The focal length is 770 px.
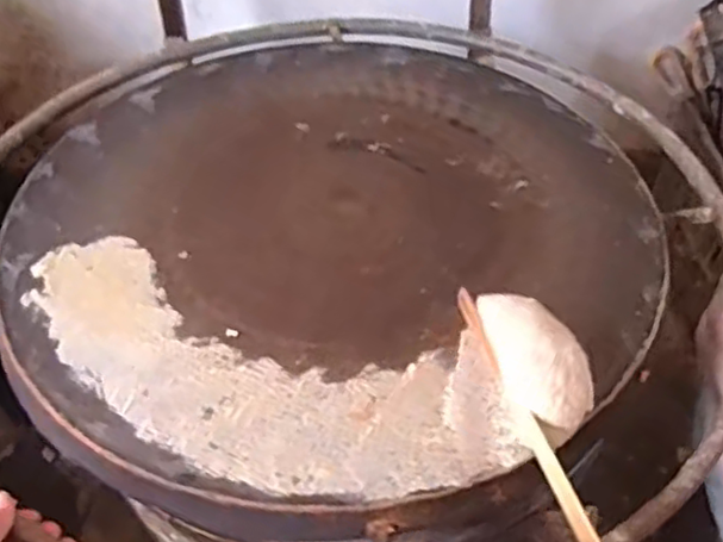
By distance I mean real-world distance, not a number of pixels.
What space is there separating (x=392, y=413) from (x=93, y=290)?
12.18 inches

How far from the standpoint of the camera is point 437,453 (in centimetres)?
59.4

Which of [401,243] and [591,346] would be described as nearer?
[591,346]

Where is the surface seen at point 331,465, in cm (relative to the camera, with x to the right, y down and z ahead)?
(-2.3, 15.6, 59.0)

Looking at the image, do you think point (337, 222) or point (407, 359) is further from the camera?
point (337, 222)

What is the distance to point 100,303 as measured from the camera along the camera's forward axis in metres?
0.72

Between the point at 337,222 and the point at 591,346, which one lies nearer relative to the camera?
the point at 591,346

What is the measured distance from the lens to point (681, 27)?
132.9 cm

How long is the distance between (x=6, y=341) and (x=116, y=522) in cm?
55.0

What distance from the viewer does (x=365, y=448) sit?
23.59 inches

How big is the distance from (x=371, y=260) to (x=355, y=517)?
0.876 feet

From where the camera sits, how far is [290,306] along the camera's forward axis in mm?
703

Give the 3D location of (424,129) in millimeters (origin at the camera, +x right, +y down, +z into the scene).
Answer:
(74, -149, 896)

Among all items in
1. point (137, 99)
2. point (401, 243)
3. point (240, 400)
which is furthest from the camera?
point (137, 99)

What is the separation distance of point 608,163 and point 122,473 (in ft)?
1.94

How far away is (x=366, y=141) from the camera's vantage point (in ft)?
2.88

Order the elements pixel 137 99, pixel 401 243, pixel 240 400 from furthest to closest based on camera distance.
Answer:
pixel 137 99
pixel 401 243
pixel 240 400

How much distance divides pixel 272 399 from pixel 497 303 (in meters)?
0.20

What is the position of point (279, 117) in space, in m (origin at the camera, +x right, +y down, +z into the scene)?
(-0.086, -0.158, 0.892)

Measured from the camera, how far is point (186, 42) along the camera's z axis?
108.0 centimetres

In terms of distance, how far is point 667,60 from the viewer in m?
1.33

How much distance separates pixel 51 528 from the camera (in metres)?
0.60

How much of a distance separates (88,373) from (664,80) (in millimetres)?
1097
